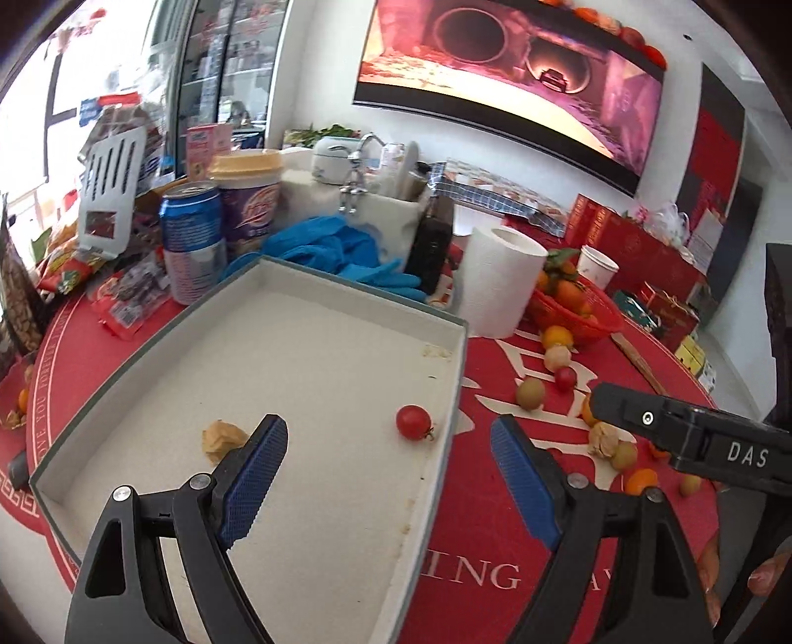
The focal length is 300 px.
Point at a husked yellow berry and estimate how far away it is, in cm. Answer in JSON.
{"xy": [223, 440], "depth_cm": 13.8}
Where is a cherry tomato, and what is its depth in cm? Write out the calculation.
Position in the image: (414, 422)
Edges: (412, 405), (417, 441)
Size in the image = √((417 - 412)² + (441 - 405)²) = 36 px
Real size ≈ 2.4 cm
Depth = focal length · real size / size in the image = 300 · 2.4 / 36 = 20.0 cm
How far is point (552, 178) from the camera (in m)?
1.509
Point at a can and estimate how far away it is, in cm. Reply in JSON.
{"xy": [191, 238], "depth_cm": 20.8}
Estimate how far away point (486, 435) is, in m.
0.208
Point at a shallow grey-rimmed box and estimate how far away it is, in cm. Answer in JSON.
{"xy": [458, 377], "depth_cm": 20.1}
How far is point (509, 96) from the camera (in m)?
1.224
